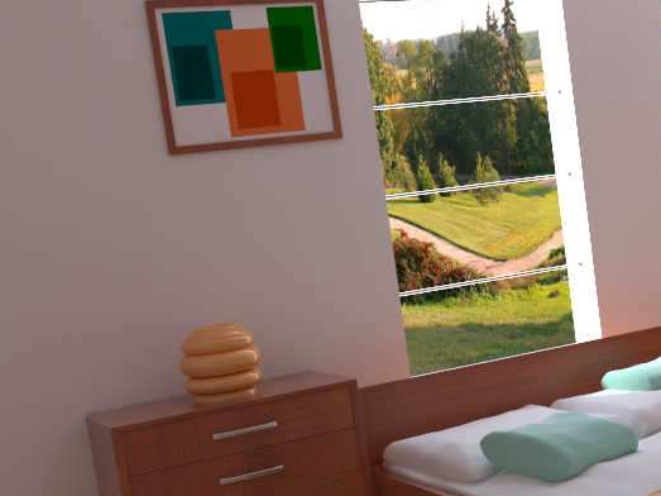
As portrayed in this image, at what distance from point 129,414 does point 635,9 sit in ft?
8.72

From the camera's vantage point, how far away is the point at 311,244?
4.09 metres

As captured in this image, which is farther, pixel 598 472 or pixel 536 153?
pixel 536 153

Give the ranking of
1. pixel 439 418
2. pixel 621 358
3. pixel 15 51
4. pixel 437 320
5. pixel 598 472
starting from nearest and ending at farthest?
pixel 598 472, pixel 15 51, pixel 439 418, pixel 621 358, pixel 437 320

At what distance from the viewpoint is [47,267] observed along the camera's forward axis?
12.3 feet

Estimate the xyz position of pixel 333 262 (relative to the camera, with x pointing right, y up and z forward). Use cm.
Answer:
(1, -5, 412)

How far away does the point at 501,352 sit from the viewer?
669 centimetres

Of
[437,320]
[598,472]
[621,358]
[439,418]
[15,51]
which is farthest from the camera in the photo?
[437,320]

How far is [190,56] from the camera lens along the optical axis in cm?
395

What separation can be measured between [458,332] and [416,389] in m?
2.72

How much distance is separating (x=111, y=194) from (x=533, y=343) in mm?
3588

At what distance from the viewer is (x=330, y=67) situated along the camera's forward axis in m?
4.13

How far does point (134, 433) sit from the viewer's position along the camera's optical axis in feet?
11.2

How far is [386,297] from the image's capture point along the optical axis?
4194 millimetres

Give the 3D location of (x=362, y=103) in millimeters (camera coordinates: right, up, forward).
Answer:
(119, 530, 4188)

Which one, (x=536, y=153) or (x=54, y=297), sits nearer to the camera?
(x=54, y=297)

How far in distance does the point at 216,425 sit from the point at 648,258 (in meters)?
2.12

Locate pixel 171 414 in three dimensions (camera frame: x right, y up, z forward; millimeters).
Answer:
(-492, -516, 3487)

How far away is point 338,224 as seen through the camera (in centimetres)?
413

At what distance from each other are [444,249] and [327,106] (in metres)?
2.62

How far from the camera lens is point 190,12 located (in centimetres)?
395

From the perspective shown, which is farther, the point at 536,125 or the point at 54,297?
the point at 536,125

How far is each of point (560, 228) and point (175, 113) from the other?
3.46m
